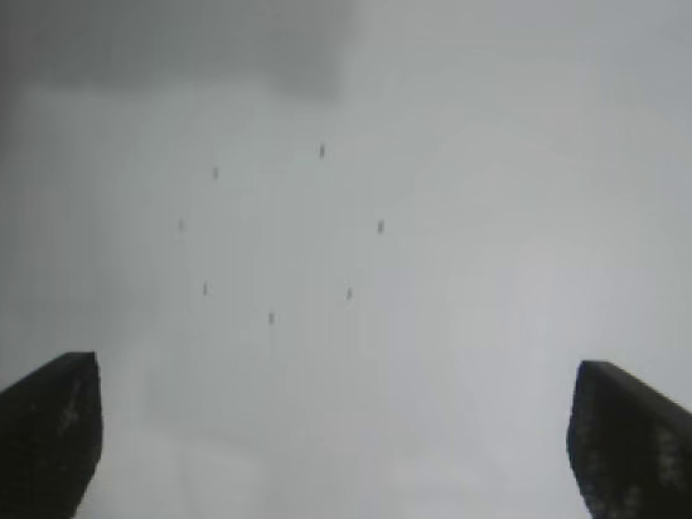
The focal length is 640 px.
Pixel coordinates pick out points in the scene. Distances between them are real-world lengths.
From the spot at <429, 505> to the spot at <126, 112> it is 0.22 m.
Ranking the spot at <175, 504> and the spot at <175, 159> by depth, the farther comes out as the spot at <175, 504>.
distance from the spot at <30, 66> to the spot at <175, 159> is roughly 0.07 m
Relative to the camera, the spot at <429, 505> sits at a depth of 0.31 m.
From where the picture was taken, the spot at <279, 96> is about 0.26 m away.
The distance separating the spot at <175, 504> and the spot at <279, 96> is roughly 0.20 m.
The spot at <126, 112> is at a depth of 0.27 m.
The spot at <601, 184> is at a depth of 0.27 m.
